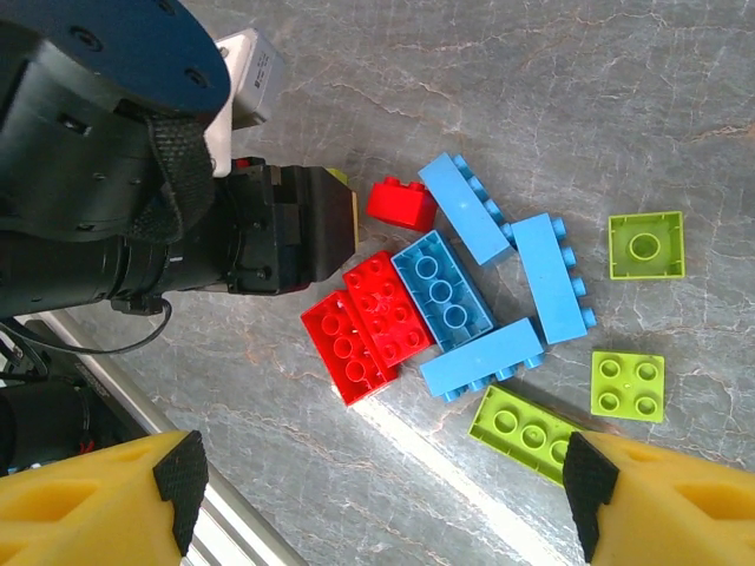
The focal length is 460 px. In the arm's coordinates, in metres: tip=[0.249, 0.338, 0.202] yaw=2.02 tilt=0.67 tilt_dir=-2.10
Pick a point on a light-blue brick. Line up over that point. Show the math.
Light-blue brick: pixel (488, 359)
Going straight down, the gripper lands at: (507, 372)
Offset right in the picture: about -0.008 m
Offset up in the picture: about 0.006 m
Picture right, in the arm's axes = (cos(yaw), sin(yaw)) = (cos(2.02), sin(2.02)) = (-0.434, 0.901)
Picture up, in the arm's axes = (-sin(yaw), cos(yaw)) = (-0.901, -0.434)
Move = offset right * picture right + offset up * picture up = -0.008 * (-0.434, 0.901) + 0.006 * (-0.901, -0.434) = (-0.002, -0.010) m
New position = tip + move = (0.249, 0.338) + (-0.002, -0.010) = (0.247, 0.328) m
Length of the move = sqrt((-0.002)^2 + (-0.010)^2) = 0.010 m
Lined up already (within 0.02 m)? 0.010 < 0.02, so yes
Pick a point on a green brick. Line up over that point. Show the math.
Green brick: pixel (645, 242)
Going straight down, the gripper lands at: (507, 372)
Offset right in the picture: about 0.067 m
Offset up in the picture: about 0.064 m
Picture right, in the arm's axes = (cos(yaw), sin(yaw)) = (cos(2.02), sin(2.02)) = (-0.434, 0.901)
Picture up, in the arm's axes = (-sin(yaw), cos(yaw)) = (-0.901, -0.434)
Move = offset right * picture right + offset up * picture up = 0.067 * (-0.434, 0.901) + 0.064 * (-0.901, -0.434) = (-0.087, 0.033) m
New position = tip + move = (0.249, 0.338) + (-0.087, 0.033) = (0.162, 0.371) m
Length of the move = sqrt((-0.087)^2 + 0.033^2) = 0.093 m
Lined up already (within 0.02 m)? 0.093 >= 0.02, so no
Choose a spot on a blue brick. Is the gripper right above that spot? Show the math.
Blue brick: pixel (463, 199)
Going straight down, the gripper lands at: (507, 372)
Offset right in the picture: about -0.020 m
Offset up in the picture: about 0.091 m
Picture right, in the arm's axes = (cos(yaw), sin(yaw)) = (cos(2.02), sin(2.02)) = (-0.434, 0.901)
Picture up, in the arm's axes = (-sin(yaw), cos(yaw)) = (-0.901, -0.434)
Move = offset right * picture right + offset up * picture up = -0.020 * (-0.434, 0.901) + 0.091 * (-0.901, -0.434) = (-0.073, -0.058) m
New position = tip + move = (0.249, 0.338) + (-0.073, -0.058) = (0.176, 0.280) m
Length of the move = sqrt((-0.073)^2 + (-0.058)^2) = 0.093 m
Lined up (within 0.02 m)? 0.093 >= 0.02, so no
